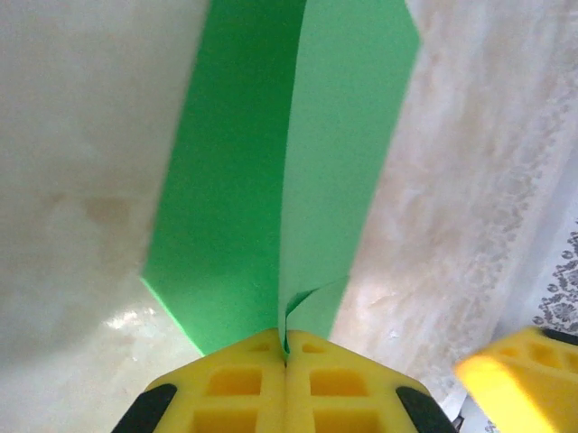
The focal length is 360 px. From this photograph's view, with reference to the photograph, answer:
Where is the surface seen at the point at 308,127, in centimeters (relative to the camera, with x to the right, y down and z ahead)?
(0.8, -3.0, 11.6)

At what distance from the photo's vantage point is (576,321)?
0.561 metres

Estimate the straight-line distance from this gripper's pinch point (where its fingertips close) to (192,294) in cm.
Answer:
3.1

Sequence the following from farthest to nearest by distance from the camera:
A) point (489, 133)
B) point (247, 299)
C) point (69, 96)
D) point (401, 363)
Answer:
point (401, 363) → point (489, 133) → point (247, 299) → point (69, 96)

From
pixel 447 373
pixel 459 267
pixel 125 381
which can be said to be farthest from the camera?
pixel 447 373

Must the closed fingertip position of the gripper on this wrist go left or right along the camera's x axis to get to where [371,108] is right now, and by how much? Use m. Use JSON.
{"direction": "right", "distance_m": 0.033}

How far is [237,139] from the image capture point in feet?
0.320

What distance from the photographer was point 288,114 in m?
0.108

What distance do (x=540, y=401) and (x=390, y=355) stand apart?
11.8cm

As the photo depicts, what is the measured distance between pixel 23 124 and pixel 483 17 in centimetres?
21.0

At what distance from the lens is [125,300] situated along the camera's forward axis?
0.091 m

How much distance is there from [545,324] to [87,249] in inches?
28.22

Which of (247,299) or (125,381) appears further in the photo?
(247,299)

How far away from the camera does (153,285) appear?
9.5 centimetres

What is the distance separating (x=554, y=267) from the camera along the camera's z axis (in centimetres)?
58.7

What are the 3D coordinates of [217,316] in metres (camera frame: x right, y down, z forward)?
(-0.021, 0.031, 0.112)

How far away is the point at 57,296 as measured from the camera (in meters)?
0.079

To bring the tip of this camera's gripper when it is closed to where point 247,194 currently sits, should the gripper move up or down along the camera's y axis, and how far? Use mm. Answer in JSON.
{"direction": "up", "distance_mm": 42}

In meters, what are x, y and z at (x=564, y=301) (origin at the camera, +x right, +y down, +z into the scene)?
(0.459, 0.134, 0.573)

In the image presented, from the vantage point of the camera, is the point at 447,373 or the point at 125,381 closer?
the point at 125,381

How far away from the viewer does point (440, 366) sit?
371 millimetres

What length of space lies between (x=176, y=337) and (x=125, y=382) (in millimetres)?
18

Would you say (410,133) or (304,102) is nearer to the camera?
(304,102)

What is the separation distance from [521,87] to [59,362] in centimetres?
32.1

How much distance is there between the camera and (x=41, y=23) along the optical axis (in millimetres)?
62

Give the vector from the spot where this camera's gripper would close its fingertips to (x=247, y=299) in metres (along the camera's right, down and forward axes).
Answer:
(-0.013, -0.007, 0.025)

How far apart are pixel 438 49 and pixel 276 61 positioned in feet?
0.331
